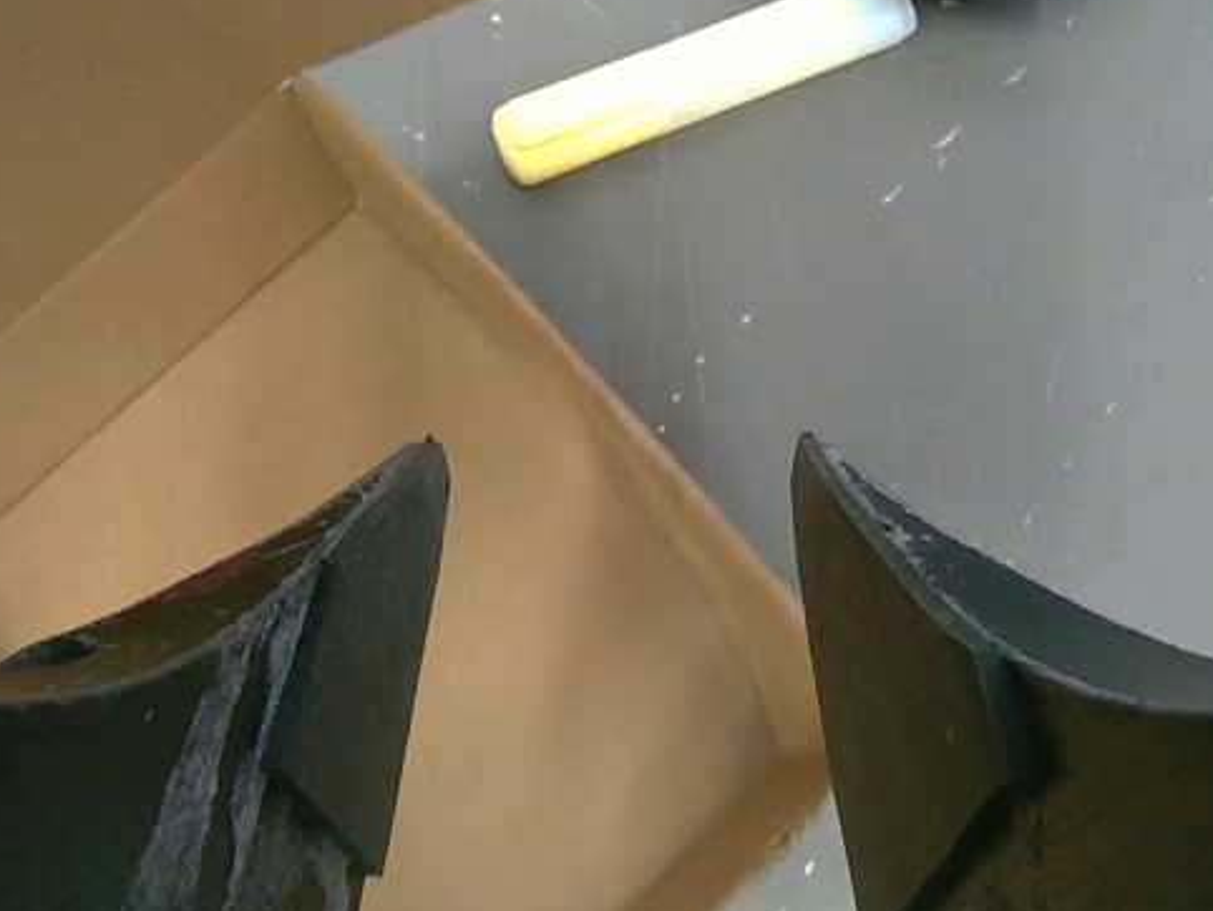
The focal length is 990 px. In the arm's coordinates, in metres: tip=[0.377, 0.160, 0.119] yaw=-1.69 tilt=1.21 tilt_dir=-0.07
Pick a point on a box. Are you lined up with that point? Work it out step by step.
Box: at (149, 308)
Spot straight below the gripper: (668, 542)
Error right in the image ~ -0.120 m
Error up in the image ~ 0.050 m
Image right, in the arm's axes = (cos(yaw), sin(yaw)) = (cos(-1.69), sin(-1.69)) = (-0.119, -0.993)
Image up, in the arm's axes = (-sin(yaw), cos(yaw)) = (0.993, -0.119)
Move = error right * image right + error up * image up = -0.120 * (-0.119, -0.993) + 0.050 * (0.993, -0.119) = (0.064, 0.113) m
Target = tip + move = (0.377, 0.160) + (0.064, 0.113) = (0.441, 0.273) m
Distance to move = sqrt(0.064**2 + 0.113**2) = 0.130 m
Lined up (within 0.02 m)? 0.130 >= 0.02, so no
